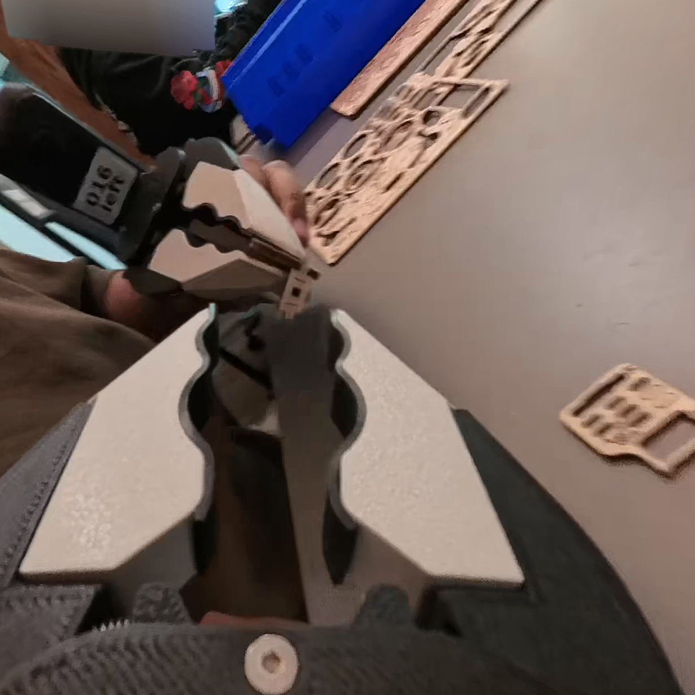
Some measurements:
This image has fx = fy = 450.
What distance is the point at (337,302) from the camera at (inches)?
12.4 inches

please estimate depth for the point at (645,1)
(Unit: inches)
11.2 inches

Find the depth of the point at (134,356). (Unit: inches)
12.1 inches

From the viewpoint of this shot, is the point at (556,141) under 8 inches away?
Nope

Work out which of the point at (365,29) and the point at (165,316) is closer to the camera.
The point at (165,316)

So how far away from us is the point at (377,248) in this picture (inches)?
12.6 inches

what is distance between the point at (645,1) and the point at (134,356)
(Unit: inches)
14.8 inches

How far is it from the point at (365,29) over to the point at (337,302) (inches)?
16.3 inches

